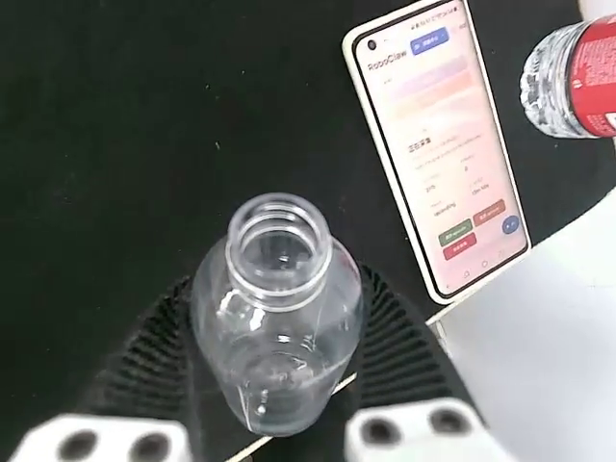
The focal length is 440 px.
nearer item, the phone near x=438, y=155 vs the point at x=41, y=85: The point at x=41, y=85
